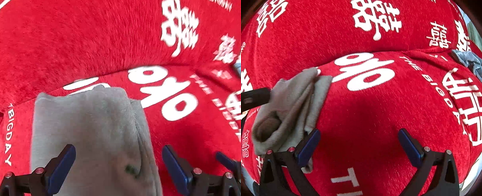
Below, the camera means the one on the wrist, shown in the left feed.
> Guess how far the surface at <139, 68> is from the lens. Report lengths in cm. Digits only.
32.7
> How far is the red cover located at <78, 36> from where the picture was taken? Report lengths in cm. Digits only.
23.7
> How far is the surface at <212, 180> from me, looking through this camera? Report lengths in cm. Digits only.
5.0
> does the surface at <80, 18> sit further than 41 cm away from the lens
No
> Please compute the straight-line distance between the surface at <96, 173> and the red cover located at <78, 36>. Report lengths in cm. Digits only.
27.2
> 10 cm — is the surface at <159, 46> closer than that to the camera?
No
